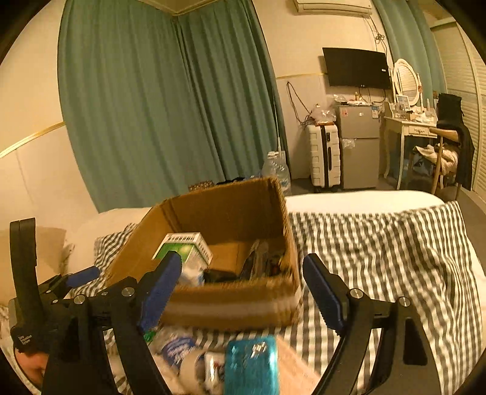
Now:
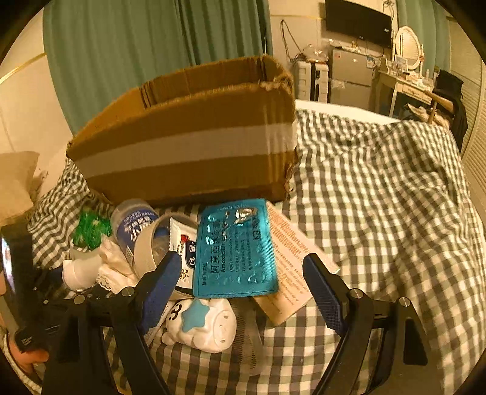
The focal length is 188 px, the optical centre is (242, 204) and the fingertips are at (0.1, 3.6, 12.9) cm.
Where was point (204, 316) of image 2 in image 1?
out of view
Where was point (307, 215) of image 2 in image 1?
[310, 337]
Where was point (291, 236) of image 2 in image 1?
[293, 363]
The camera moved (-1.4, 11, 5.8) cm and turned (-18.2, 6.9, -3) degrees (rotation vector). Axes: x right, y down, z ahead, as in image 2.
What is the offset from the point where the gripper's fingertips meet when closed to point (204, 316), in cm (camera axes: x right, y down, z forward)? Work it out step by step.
In image 1: out of view, so can't triangulate
Depth by eye ≈ 11.8 cm
Right of the camera ≈ -2.8 cm
Down from the camera ≈ 8.2 cm
Offset = (right, down, depth) - fingertips = (-2.8, 8.2, 11.8) - (0.1, 3.6, 12.9) = (-2.9, 4.6, -1.1) cm
Would the fingertips close on that exact spot? no
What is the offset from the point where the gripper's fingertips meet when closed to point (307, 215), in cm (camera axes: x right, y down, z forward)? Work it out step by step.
In image 1: (310, 337)
Lens distortion: too large to triangulate
Depth by eye ≈ 21.4 cm
Right of the camera ≈ 7.7 cm
Down from the camera ≈ 1.3 cm
Offset = (right, down, depth) - fingertips = (7.7, 1.3, 21.4) - (0.1, 3.6, 12.9) = (7.6, -2.3, 8.5) cm
Would the fingertips close on that exact spot? no
